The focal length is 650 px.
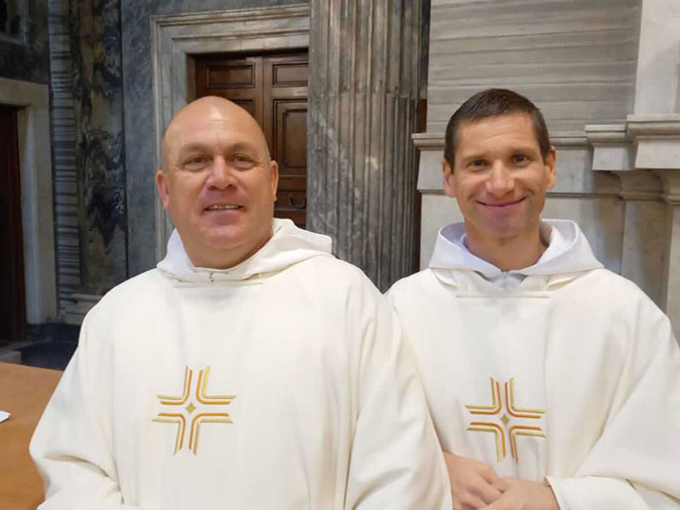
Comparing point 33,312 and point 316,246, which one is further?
point 33,312

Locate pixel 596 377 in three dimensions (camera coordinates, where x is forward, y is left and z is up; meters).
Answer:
(1.62, -0.64, -0.31)

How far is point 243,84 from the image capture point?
6.22 meters

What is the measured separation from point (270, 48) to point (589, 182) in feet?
12.1

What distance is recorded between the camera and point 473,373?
1724 mm

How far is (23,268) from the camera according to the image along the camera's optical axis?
22.3ft

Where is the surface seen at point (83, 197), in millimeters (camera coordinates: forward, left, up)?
(6771, 2640, 596)

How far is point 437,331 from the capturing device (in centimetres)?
179

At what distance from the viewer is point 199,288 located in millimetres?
1817

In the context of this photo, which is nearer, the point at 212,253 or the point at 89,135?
the point at 212,253

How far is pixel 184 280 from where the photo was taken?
6.02 feet

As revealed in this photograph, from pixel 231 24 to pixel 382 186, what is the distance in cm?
276

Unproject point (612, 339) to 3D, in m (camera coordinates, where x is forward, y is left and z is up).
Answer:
(1.64, -0.69, -0.21)

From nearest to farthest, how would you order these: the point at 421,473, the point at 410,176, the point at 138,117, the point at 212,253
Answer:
the point at 421,473, the point at 212,253, the point at 410,176, the point at 138,117

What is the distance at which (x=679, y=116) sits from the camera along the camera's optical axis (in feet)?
7.79

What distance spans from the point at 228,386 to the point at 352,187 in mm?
2605

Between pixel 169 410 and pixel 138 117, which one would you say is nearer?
pixel 169 410

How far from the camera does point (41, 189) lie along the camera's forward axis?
22.0ft

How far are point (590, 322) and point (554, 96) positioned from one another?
6.25 ft

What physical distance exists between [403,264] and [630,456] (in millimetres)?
2777

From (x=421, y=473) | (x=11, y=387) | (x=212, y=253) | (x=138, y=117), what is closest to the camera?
(x=421, y=473)

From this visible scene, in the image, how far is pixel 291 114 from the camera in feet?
20.0

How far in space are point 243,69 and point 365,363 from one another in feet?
16.7
